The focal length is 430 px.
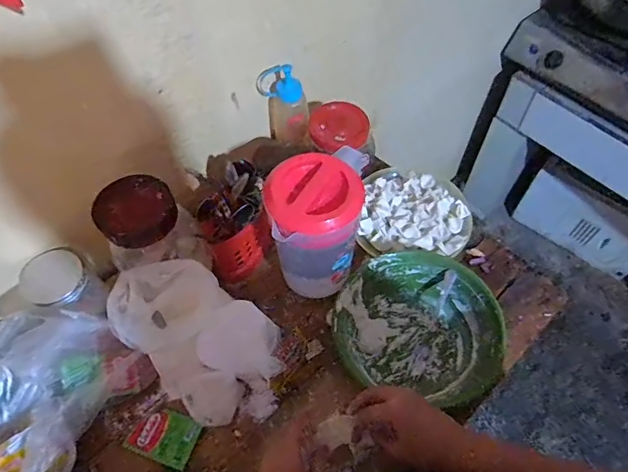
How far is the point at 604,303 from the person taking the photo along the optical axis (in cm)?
163.0

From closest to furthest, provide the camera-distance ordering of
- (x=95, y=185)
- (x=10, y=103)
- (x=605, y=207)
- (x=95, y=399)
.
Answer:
(x=10, y=103), (x=95, y=399), (x=95, y=185), (x=605, y=207)

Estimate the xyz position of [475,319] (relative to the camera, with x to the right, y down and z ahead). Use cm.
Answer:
(25.2, 13.0, 65.6)

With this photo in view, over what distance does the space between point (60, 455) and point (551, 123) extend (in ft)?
4.72

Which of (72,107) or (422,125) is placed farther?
(422,125)

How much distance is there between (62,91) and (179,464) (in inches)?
20.07

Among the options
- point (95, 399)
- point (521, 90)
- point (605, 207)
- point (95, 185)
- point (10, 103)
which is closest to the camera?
point (10, 103)

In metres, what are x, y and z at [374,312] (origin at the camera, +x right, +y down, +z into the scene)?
(0.100, 0.126, 0.701)

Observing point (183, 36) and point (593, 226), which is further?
point (593, 226)

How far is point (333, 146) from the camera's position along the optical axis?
73.8cm

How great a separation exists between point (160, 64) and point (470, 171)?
1.35 m

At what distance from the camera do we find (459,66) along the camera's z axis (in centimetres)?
146.1

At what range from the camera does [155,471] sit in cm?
59.1

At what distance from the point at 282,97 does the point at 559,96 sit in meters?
0.93

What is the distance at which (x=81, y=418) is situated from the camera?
58.5 cm

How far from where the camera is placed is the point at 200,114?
0.72 m

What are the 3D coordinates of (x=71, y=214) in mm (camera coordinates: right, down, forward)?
(-360, -30, 667)

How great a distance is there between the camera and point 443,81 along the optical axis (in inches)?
59.46

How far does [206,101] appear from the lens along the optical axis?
2.334ft

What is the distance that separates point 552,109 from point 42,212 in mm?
1320

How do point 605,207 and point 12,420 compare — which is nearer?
point 12,420

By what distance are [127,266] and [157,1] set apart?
349 mm

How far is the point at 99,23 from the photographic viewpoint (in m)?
0.53
